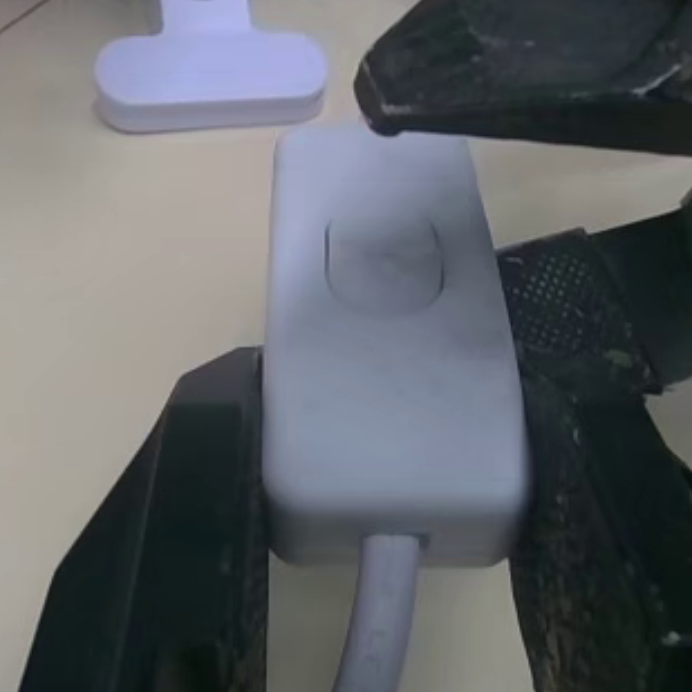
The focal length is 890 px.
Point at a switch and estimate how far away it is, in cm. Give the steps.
Location: (393, 343)
Opposite edges: (263, 474), (531, 474)
Span in pixels = 531 - 263 = 268 px
Actual span ~ 2.3 cm
Distance = focal length * actual span / span in pixels = 890 * 2.3 / 268 = 7.6 cm
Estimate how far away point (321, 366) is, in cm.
8.0
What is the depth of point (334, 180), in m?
0.100
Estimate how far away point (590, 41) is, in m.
0.069
